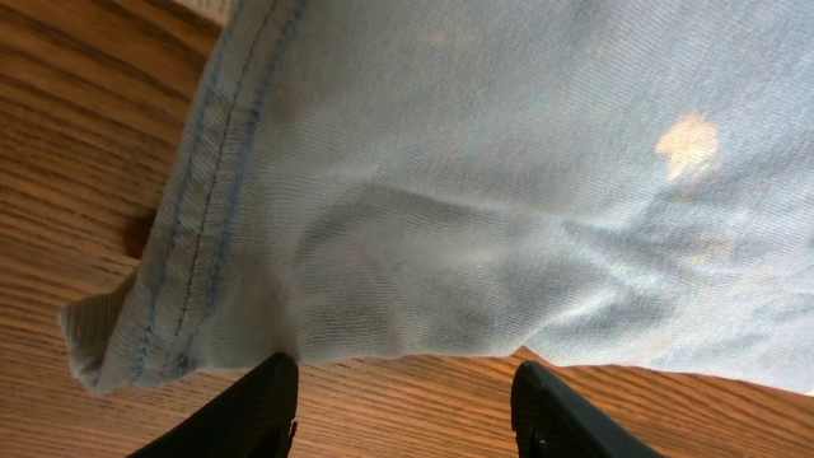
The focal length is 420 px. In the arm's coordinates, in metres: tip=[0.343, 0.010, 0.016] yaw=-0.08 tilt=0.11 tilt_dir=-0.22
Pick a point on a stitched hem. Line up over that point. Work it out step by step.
Stitched hem: at (191, 255)
Spot straight below the gripper: (396, 312)
Gap right in the image ~ -0.051 m
Gap up in the image ~ 0.022 m
Image right, in the arm's axes = (cos(yaw), sin(yaw)) = (cos(-0.08), sin(-0.08)) = (0.997, -0.080)
Image up, in the arm's axes = (-sin(yaw), cos(yaw)) = (0.080, 0.997)
Move = gap right * image right + gap up * image up = -0.051 * (0.997, -0.080) + 0.022 * (0.080, 0.997) = (-0.049, 0.026) m
New position = tip + move = (0.343, 0.010) + (-0.049, 0.026) = (0.294, 0.036) m
Length of the move = sqrt((-0.049)**2 + 0.026**2) = 0.055 m
Lined up before moving (within 0.02 m)? 0.055 >= 0.02, so no
